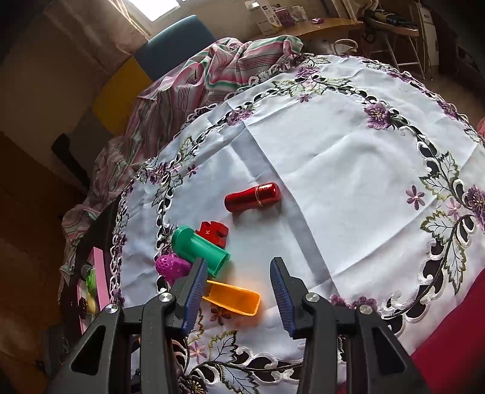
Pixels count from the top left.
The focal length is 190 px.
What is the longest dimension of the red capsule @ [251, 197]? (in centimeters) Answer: Estimated 7.5 cm.
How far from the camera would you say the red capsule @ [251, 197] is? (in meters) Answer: It's 0.226 m away.
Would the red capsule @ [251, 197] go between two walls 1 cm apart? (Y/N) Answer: N
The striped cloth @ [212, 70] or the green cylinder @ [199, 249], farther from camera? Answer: The striped cloth sits farther back.
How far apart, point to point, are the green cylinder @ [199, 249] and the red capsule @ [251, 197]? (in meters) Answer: The distance is about 0.088 m.
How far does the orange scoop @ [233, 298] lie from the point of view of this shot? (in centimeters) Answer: The depth is 18.2 cm.
